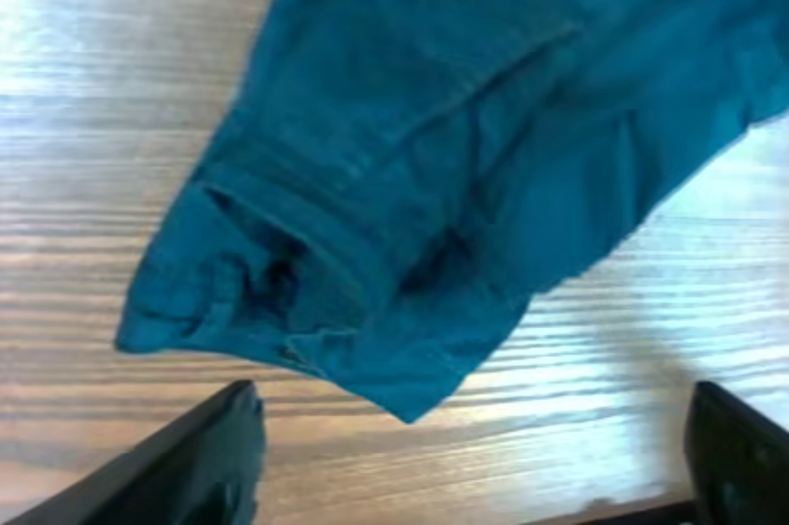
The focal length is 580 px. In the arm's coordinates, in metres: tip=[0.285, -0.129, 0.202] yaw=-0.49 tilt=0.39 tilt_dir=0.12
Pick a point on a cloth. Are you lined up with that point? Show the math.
Cloth: at (537, 34)
Going straight down, the gripper lands at: (345, 185)
Error right in the picture ≈ 0.098 m
Error up in the picture ≈ 0.069 m
Picture right, in the arm's axes = (cos(yaw), sin(yaw)) = (cos(-0.49), sin(-0.49)) = (0.882, -0.471)
Picture up, in the arm's axes = (-sin(yaw), cos(yaw)) = (0.471, 0.882)
Move = error right * picture right + error up * picture up = 0.098 * (0.882, -0.471) + 0.069 * (0.471, 0.882) = (0.119, 0.015) m
Goal = tip + move = (0.285, -0.129) + (0.119, 0.015) = (0.404, -0.114) m
Length of the move = sqrt(0.119^2 + 0.015^2) = 0.120 m
Lined up (within 0.02 m)? 0.120 >= 0.02, so no
